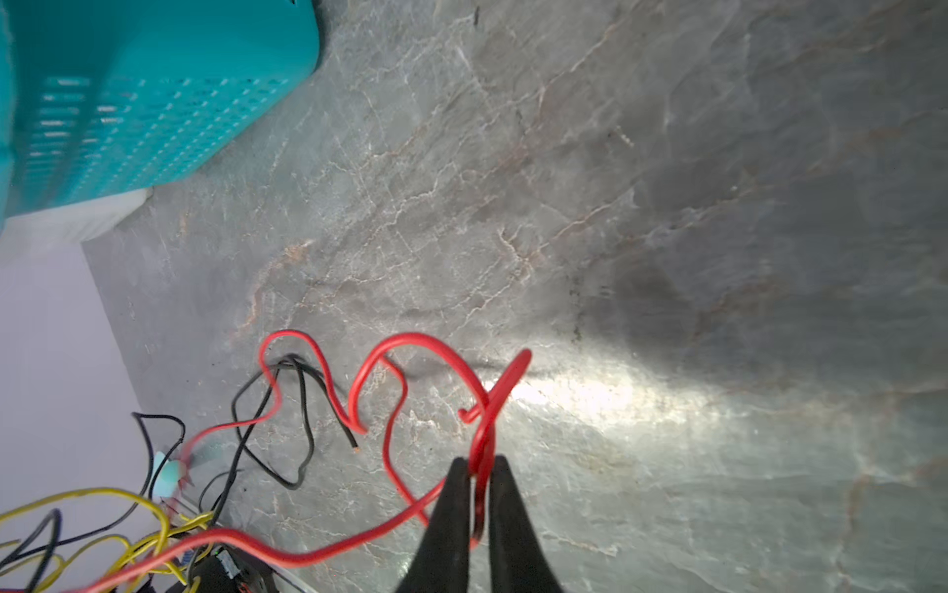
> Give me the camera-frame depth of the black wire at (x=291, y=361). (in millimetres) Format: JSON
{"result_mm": 243}
